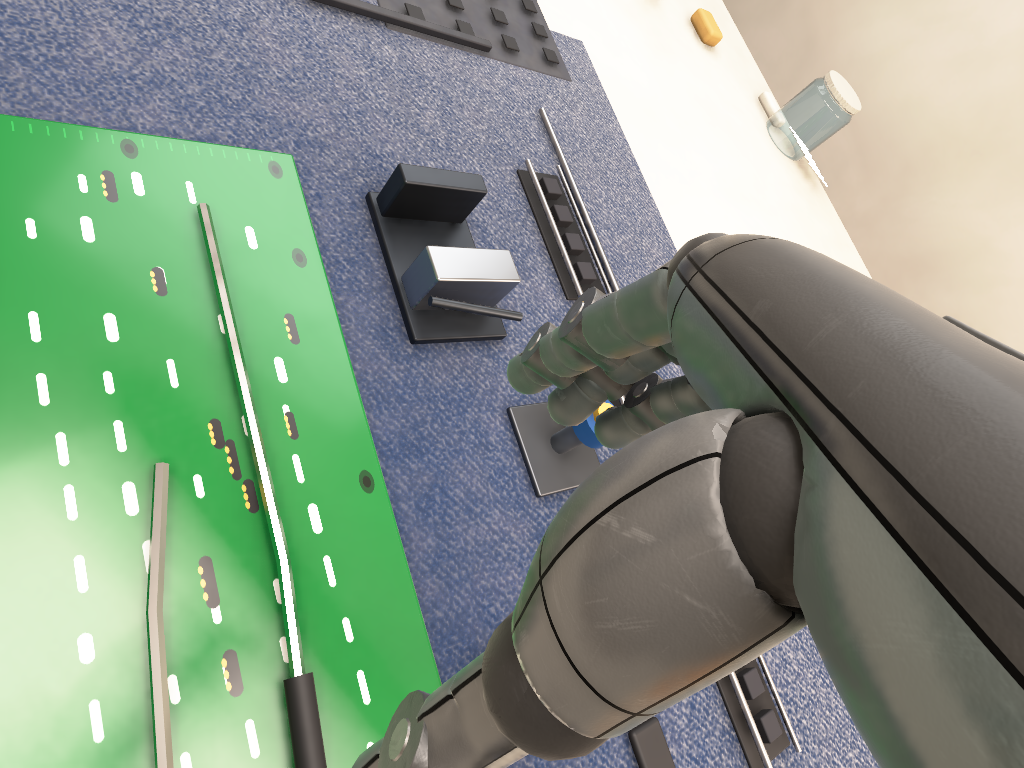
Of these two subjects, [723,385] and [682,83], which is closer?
[723,385]

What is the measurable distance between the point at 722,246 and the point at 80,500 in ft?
1.53

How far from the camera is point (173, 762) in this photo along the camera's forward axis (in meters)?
0.41

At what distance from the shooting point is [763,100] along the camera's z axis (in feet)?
4.98

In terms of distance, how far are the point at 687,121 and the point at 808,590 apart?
4.389ft

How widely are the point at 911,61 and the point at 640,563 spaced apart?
2.10 meters

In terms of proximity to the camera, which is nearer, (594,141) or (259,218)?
(259,218)

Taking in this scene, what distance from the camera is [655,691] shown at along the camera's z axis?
3.76 inches

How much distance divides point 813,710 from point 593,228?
26.02 inches

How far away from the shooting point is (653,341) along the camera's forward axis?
166 mm

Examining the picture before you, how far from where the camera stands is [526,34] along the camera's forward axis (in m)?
1.04

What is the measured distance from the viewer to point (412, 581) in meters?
0.55

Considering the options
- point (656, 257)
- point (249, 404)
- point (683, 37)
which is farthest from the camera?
point (683, 37)

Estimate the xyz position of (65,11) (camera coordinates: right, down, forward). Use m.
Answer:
(-0.407, -0.340, 0.596)

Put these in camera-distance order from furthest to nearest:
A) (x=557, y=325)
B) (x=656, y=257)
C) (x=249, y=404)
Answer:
(x=656, y=257)
(x=557, y=325)
(x=249, y=404)

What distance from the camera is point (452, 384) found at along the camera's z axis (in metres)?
0.67

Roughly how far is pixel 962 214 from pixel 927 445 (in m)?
1.97

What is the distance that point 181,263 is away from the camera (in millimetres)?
550

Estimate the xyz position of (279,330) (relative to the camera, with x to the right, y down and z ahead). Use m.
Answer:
(-0.204, -0.047, 0.575)

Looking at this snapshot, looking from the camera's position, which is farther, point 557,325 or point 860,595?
point 557,325

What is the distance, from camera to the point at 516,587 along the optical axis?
2.005 feet

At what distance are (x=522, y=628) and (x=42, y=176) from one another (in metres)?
0.59

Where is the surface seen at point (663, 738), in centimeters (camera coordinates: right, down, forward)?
(14.4, 33.7, 62.1)
